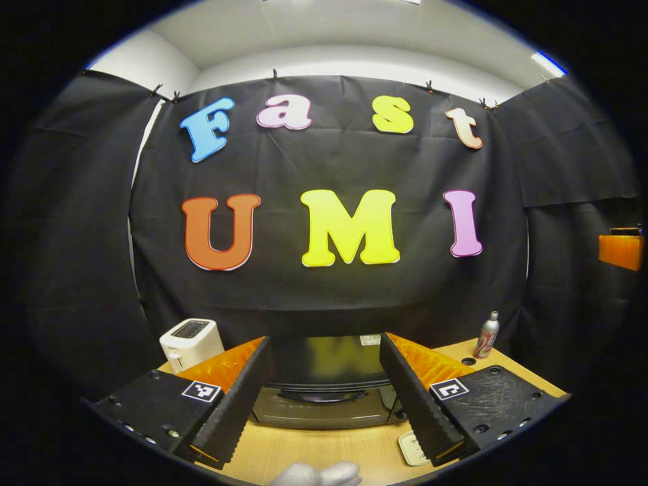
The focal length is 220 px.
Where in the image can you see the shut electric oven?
[325, 398]

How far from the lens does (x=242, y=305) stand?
67.6cm

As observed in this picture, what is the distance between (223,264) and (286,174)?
1.370ft

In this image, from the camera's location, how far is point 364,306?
69.0cm

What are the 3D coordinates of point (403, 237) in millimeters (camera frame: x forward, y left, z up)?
(723, -279, 24)

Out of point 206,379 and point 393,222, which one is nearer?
point 206,379

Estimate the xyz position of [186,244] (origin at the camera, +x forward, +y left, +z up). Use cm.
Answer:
(67.5, 50.3, -0.3)

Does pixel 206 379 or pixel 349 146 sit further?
pixel 349 146

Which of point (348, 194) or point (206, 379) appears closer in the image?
point (206, 379)

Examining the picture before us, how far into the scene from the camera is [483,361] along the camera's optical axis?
40.9 cm

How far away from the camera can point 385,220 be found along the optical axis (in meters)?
0.723

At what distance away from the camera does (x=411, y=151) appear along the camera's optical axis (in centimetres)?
73.6

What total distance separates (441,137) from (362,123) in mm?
344

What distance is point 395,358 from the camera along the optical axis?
0.104 meters

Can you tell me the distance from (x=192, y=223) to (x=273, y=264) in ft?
1.172

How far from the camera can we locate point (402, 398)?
0.076m

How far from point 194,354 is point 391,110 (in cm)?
118.3

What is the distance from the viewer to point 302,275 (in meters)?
0.696
